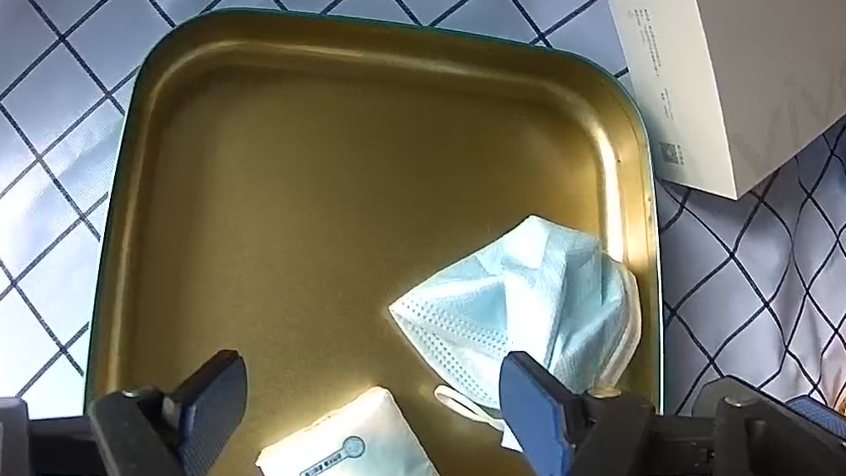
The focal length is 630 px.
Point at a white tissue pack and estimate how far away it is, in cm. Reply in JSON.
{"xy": [352, 473], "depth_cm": 19.4}
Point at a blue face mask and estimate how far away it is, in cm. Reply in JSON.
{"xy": [543, 291], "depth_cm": 20.9}
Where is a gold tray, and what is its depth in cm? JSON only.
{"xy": [305, 166], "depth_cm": 24.8}
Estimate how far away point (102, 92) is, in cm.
24.2
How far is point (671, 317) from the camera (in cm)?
26.6
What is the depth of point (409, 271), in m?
0.245
